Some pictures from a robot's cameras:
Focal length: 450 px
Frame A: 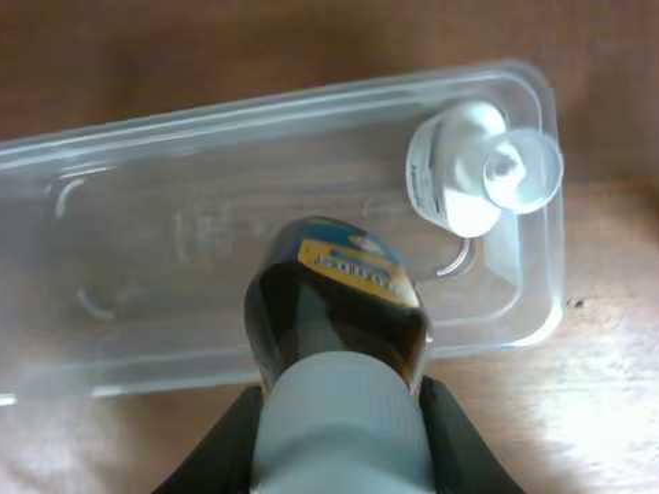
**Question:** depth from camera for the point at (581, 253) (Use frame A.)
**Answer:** about 306 mm

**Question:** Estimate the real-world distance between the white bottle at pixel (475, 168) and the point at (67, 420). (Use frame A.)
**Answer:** about 359 mm

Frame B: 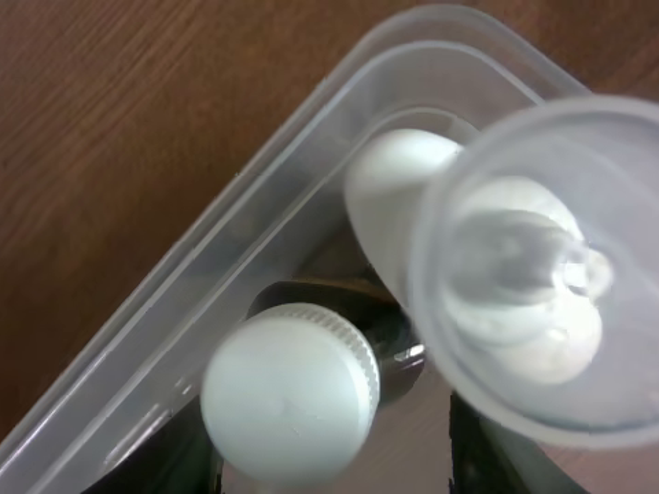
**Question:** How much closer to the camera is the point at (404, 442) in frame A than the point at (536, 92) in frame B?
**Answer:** 105 mm

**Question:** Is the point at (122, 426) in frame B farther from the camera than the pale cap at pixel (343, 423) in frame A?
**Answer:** yes

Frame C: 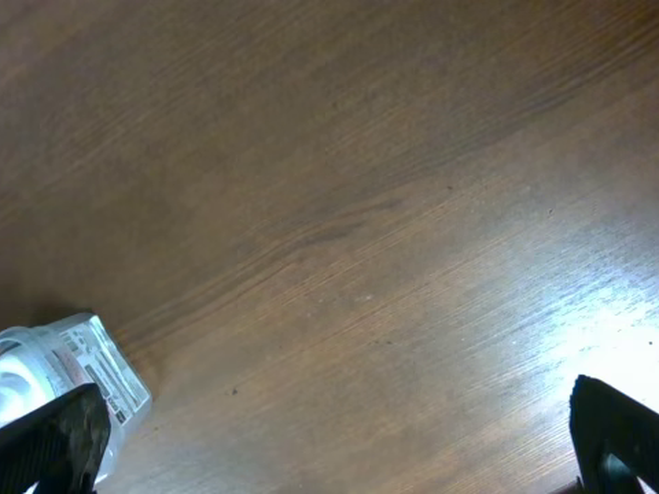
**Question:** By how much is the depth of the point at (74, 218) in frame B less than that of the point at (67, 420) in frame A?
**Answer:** 138 mm

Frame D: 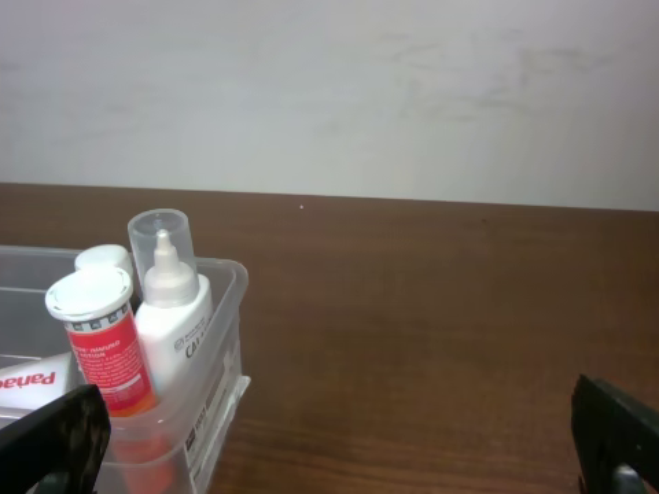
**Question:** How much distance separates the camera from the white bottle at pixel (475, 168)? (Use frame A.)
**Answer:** about 173 mm

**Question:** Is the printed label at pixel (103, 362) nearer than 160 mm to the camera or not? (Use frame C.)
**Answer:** no

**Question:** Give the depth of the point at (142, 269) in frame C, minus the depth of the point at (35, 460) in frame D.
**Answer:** 336 mm

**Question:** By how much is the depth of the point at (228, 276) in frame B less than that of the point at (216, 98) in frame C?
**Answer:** 184 mm

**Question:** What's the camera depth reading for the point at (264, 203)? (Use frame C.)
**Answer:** about 391 mm

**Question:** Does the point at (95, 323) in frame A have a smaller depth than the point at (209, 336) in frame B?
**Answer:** no

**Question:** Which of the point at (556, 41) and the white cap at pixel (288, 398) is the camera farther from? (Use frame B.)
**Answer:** the point at (556, 41)

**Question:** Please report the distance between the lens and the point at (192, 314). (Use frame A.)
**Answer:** about 327 mm

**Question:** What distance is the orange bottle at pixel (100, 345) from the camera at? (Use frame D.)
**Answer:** about 191 mm

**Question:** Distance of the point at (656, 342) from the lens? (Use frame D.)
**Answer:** about 364 mm

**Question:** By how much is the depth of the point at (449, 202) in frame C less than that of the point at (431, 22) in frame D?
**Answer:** 138 mm

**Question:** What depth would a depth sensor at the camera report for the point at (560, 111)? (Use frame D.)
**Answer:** about 551 mm

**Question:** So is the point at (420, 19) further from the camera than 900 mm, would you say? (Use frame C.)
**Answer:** no

